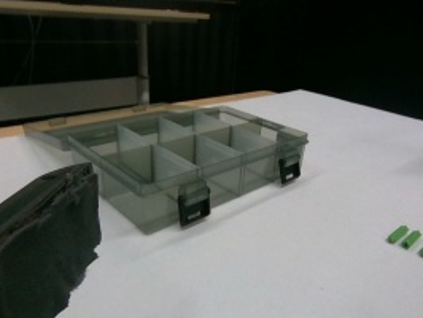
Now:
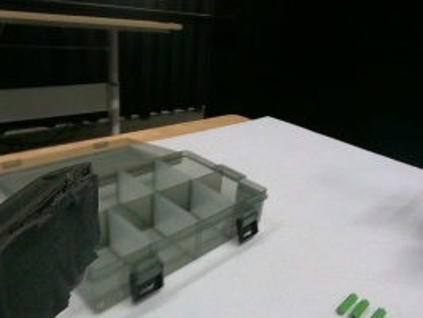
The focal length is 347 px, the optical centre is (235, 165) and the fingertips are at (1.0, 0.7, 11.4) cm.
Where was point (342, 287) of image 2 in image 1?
[390, 222]
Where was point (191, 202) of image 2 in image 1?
[232, 143]
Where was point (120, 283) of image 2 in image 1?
[167, 211]
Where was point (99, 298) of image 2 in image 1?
[148, 222]
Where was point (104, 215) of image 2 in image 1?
[148, 151]
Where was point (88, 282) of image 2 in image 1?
[138, 197]
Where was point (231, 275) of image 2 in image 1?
[276, 210]
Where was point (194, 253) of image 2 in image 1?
[238, 191]
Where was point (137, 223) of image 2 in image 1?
[181, 155]
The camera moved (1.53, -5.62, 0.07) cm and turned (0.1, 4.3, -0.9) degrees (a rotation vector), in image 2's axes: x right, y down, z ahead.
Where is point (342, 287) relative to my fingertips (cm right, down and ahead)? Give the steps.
Match in image 1: (390, 222)
Lens distortion: small
Without the rotation = (390, 222) rotated by (-0.1, -4.3, 0.9) degrees = (359, 223)
Parallax in y = 223 - 287 = -64 px
Pixels from centre = 223 - 165 = 58 px
Depth = (focal length * move down - pixels from centre * move ahead) / parallax = (347 * (-5.62) - 58 * 0.07) / (-64) = (-1950.14 - 4.06) / (-64) = -1954.2 / (-64) = 30.5 cm
Right of the camera = (x - centre x) * depth / focal length = (342 - 235) * 30.5 / 347 = 9.4 cm
Down from the camera = (y - centre y) * depth / focal length = (287 - 165) * 30.5 / 347 = 10.7 cm
From the fingertips = (right, down, depth) - fingertips = (9.4, 10.7, 30.5) - (1.0, 0.7, 11.4) = (8.4, 10.0, 19.1) cm
Between the fingers? no
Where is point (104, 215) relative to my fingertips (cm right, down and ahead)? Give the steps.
Match in image 1: (148, 151)
Lens distortion: small
Without the rotation = (148, 151) rotated by (-0.1, -4.3, 0.9) degrees = (120, 150)
Parallax in y = 150 - 215 = -65 px
Pixels from centre = 150 - 165 = -15 px
Depth = (focal length * move down - pixels from centre * move ahead) / parallax = (347 * (-5.62) - (-15) * 0.07) / (-65) = (-1950.14 - (-1.05)) / (-65) = -1949.09 / (-65) = 30.0 cm
Right of the camera = (x - centre x) * depth / focal length = (104 - 235) * 30.0 / 347 = -11.3 cm
Down from the camera = (y - centre y) * depth / focal length = (215 - 165) * 30.0 / 347 = 4.3 cm
From the fingertips = (right, down, depth) - fingertips = (-11.3, 4.3, 30.0) - (1.0, 0.7, 11.4) = (-12.3, 3.6, 18.6) cm
Between the fingers? no
